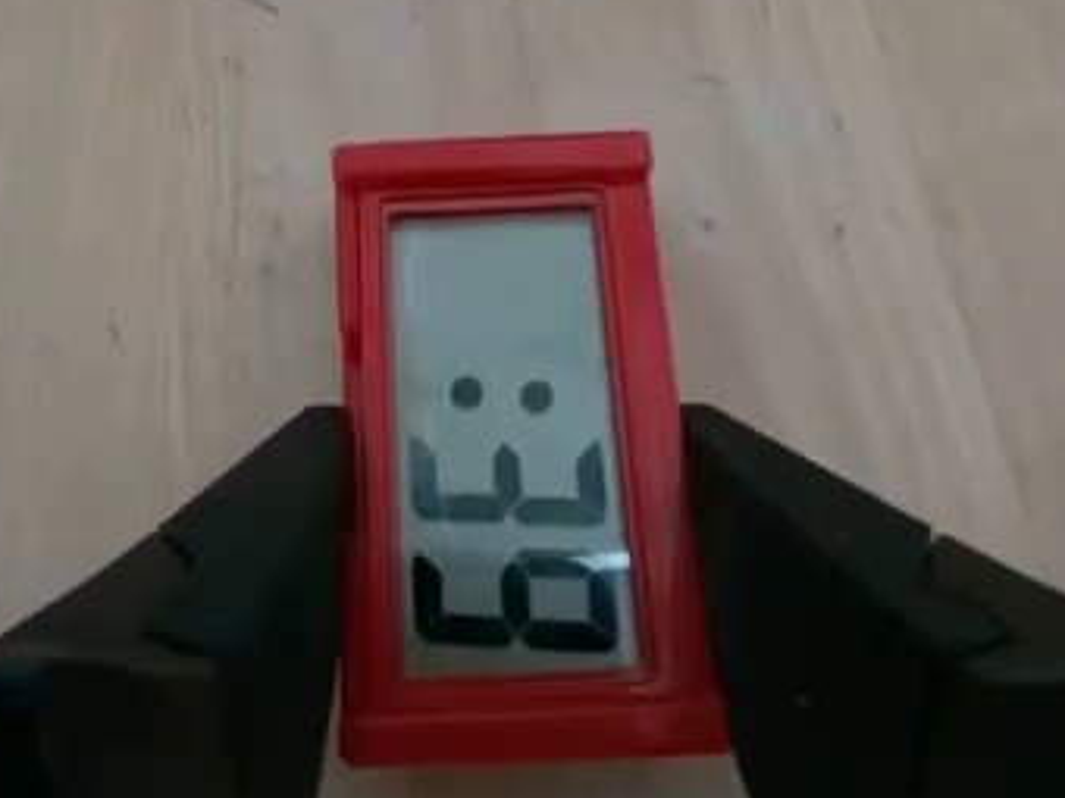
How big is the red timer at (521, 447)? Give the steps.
Actual size ~ 5.7 cm
Edge pixels: (510, 140), (534, 759)
Size in the image = sqrt((534 - 510)**2 + (759 - 140)**2) = 619 px
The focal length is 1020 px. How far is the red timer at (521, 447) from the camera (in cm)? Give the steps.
Depth = focal length * actual size / size in the image = 1020 * 5.7 / 619 = 9.4 cm
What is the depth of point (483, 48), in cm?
12.0
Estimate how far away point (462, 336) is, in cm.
9.9
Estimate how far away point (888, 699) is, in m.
0.06
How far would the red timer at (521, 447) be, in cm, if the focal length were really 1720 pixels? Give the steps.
Depth = focal length * actual size / size in the image = 1720 * 5.7 / 619 = 15.8 cm
